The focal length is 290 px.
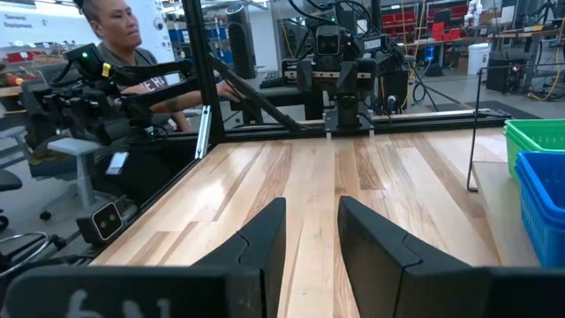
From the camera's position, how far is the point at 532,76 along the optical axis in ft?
11.334

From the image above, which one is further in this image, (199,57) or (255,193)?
(199,57)

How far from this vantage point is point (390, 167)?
0.548 meters

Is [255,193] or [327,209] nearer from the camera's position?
[327,209]

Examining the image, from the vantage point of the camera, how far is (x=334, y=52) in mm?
574

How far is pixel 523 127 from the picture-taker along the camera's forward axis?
371mm

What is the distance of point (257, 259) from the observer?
0.198 ft

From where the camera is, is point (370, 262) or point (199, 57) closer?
point (370, 262)

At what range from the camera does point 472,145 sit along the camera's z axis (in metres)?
0.585

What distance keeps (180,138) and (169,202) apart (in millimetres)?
425

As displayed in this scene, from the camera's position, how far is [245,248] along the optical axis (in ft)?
0.214

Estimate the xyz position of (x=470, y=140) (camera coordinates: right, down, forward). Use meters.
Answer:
(0.417, -0.043, 0.631)

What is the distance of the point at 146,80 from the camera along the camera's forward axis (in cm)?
92.5

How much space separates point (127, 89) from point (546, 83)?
4472mm

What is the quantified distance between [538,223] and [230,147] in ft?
2.169

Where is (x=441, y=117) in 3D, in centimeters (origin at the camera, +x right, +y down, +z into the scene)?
(42.5, -11.6, 76.4)
